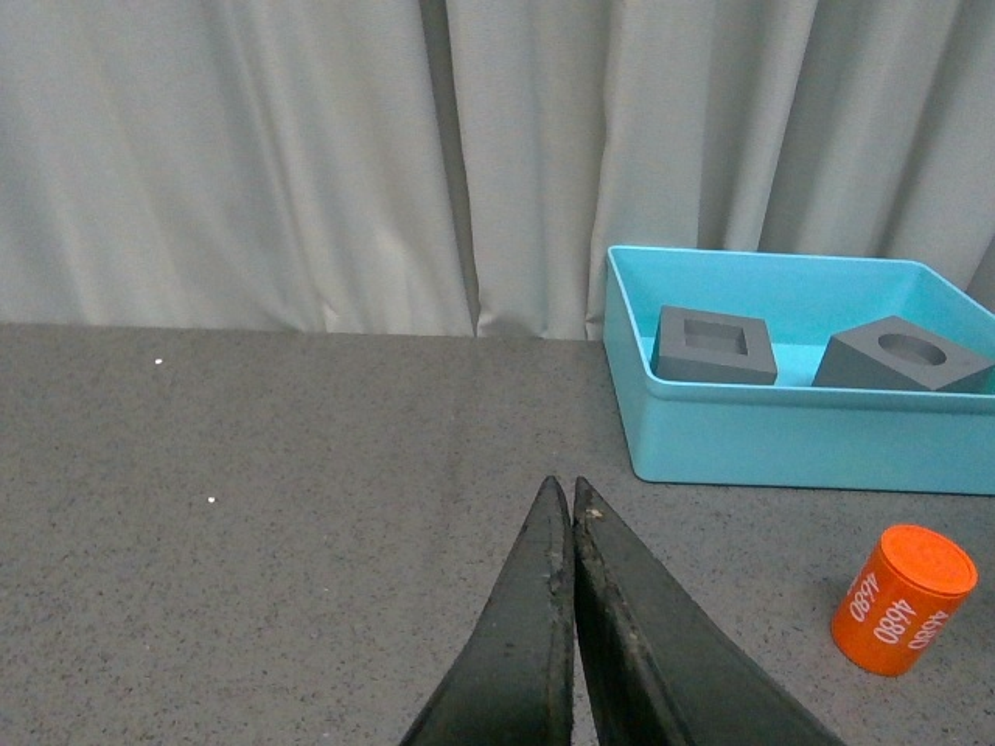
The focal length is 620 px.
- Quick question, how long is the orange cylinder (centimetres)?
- ~9.1 cm
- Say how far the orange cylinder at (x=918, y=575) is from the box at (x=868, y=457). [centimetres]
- ~15.4 cm
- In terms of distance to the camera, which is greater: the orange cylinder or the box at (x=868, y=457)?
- the box
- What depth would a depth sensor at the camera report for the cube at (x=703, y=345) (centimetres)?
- ~52.8 cm
